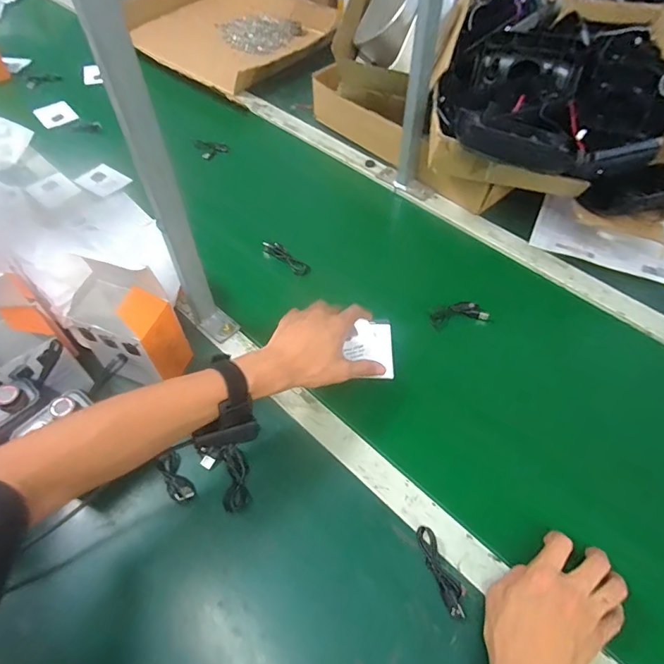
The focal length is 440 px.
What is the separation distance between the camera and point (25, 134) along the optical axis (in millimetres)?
858

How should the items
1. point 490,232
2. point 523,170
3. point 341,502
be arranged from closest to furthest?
point 341,502 → point 523,170 → point 490,232

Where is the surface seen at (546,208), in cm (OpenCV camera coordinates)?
(35.6, -20.0, 78.3)

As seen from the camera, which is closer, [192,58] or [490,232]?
[490,232]

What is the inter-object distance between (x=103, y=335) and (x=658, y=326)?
0.73 m

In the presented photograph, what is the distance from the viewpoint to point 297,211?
33.99 inches

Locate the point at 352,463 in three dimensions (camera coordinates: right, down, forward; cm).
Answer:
(2.3, 15.6, 50.7)

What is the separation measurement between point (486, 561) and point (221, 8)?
1.45m

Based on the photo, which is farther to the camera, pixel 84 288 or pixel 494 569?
pixel 84 288

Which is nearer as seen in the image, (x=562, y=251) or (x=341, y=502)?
(x=341, y=502)

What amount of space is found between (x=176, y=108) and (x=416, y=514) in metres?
0.91

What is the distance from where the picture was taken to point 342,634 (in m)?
0.41

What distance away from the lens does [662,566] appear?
0.72m

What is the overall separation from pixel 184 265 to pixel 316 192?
391 mm

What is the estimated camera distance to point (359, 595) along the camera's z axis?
425 millimetres

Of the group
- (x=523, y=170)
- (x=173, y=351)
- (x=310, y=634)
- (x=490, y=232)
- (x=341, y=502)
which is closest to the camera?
(x=310, y=634)

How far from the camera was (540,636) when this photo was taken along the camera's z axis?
14.09 inches

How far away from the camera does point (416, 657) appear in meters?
0.39

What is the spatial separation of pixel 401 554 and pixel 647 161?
0.64 meters

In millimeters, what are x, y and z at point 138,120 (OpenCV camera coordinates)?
(-182, -195, 431)

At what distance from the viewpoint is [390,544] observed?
17.72 inches

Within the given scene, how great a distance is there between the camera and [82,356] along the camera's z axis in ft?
1.94

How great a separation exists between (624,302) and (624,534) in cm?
44.0
